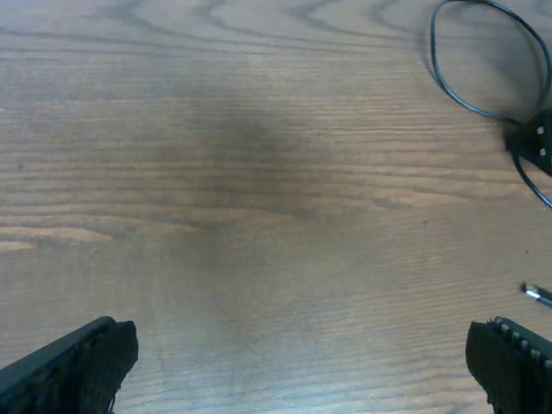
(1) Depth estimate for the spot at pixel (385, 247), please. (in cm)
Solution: 34.7 cm
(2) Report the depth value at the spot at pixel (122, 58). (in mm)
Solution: 394 mm
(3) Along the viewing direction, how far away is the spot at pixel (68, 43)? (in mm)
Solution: 395 mm
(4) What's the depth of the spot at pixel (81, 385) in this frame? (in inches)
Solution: 3.0 in
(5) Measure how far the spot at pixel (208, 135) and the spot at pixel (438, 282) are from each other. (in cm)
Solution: 26.2 cm
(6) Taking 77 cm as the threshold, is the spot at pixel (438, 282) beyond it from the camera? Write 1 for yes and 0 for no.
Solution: 0
